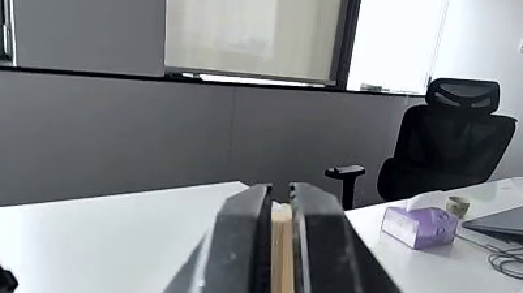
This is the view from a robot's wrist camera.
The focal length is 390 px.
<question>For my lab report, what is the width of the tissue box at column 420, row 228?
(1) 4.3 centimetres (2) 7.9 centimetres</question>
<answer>(2)</answer>
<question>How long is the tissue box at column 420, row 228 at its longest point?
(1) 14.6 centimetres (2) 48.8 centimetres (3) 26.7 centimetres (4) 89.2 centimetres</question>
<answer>(1)</answer>
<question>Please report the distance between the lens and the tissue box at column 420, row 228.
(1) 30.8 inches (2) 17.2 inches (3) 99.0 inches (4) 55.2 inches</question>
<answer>(1)</answer>
